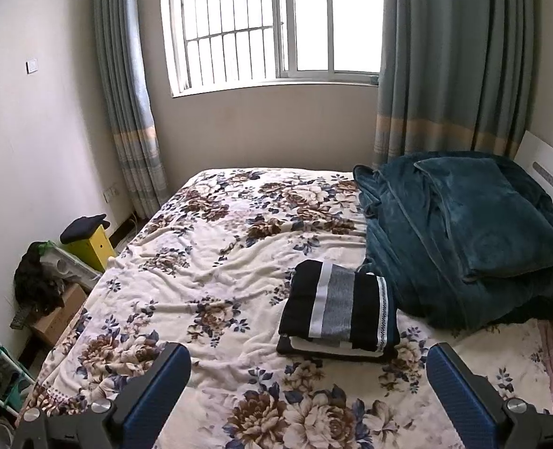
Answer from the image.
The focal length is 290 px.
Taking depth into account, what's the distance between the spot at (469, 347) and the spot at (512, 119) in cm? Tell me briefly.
Roughly 136.9 cm in a straight line.
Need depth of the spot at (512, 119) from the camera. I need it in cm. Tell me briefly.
It's about 117.6 cm away.
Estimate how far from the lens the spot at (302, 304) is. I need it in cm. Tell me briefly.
The depth is 67.8 cm.
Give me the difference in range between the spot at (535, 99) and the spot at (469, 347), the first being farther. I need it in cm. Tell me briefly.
Around 38.7 cm, I think.
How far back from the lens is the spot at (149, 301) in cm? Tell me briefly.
Its depth is about 84.7 cm.
